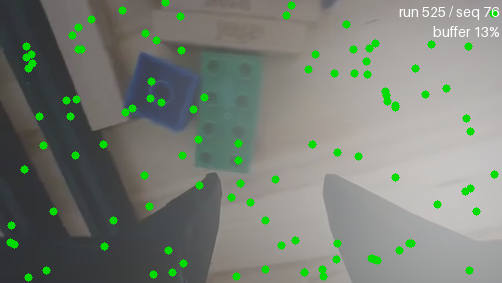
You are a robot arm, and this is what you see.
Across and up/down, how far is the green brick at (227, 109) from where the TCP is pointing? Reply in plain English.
To point right at the green brick at (227, 109), I need to shift 24 mm left and 26 mm up.
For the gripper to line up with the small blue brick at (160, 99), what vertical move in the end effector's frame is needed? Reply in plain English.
Aligning the fingers with the small blue brick at (160, 99), as seen in the wrist camera, takes a vertical move of 31 mm up.
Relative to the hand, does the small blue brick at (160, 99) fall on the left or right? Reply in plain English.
To grasp the small blue brick at (160, 99), the jaws have to slide left.
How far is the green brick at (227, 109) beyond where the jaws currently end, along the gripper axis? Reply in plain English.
Measured along the approach axis, the fingertips are short of the green brick at (227, 109) by 37 mm.
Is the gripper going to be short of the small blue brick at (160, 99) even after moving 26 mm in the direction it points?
yes
